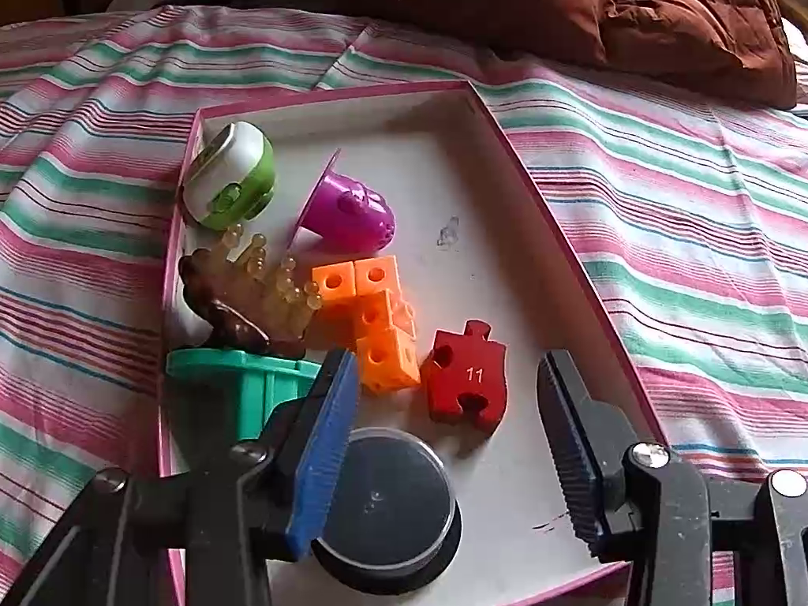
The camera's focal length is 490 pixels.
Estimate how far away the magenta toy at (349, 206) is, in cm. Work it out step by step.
Real span ≈ 4.5 cm
Edge pixels: (314, 187), (394, 232)
Apparent span = √((394 − 314)² + (232 − 187)²) = 92 px
Distance from the camera = focal length × real span ÷ apparent span = 490 × 4.5 ÷ 92 = 24.0 cm
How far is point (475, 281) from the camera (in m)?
0.245
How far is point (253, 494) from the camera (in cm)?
6.8
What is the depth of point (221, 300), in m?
0.158
